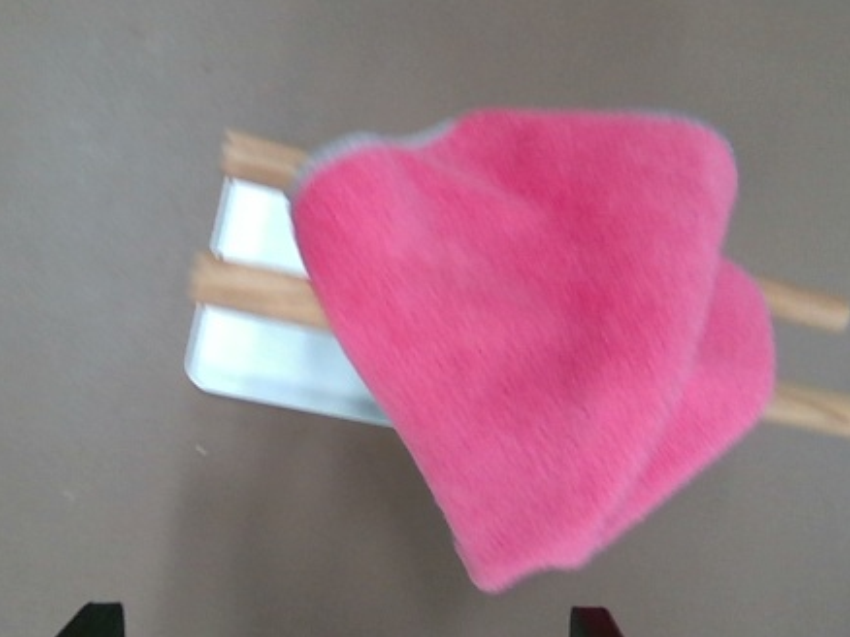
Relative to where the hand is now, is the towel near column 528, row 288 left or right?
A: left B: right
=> B
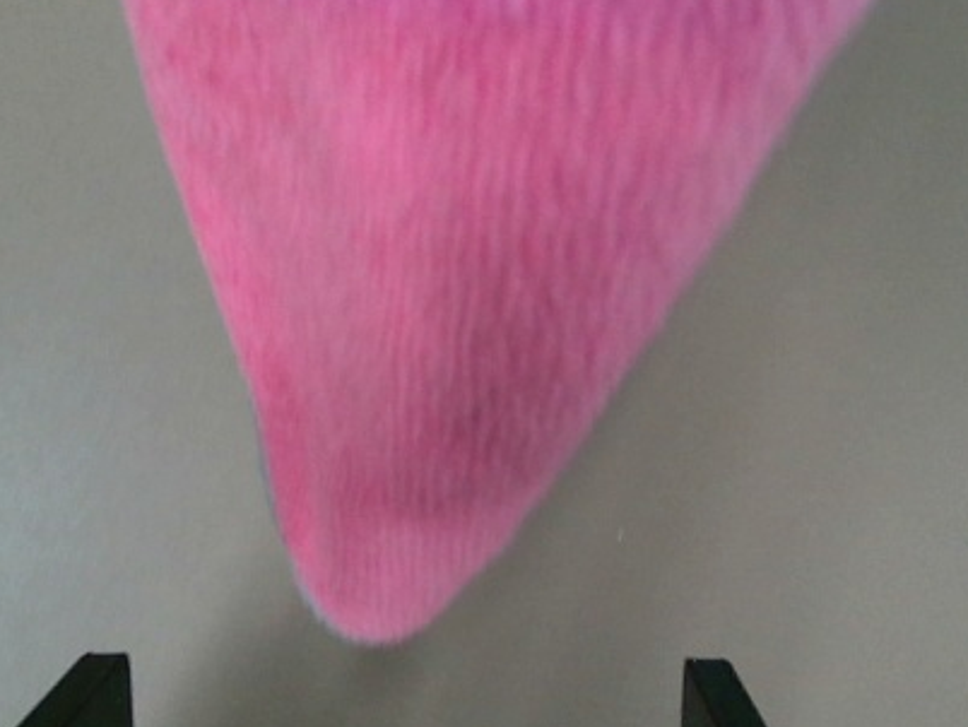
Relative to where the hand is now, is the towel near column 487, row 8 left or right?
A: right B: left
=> A
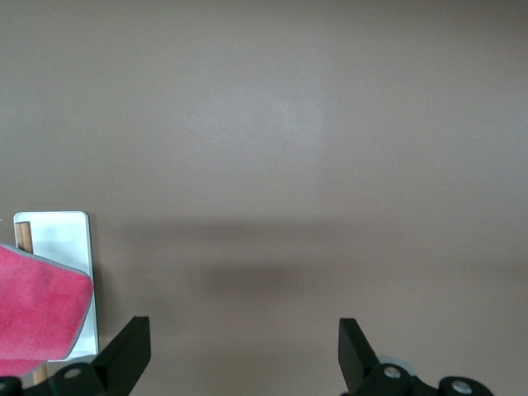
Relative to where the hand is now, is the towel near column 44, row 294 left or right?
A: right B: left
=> B
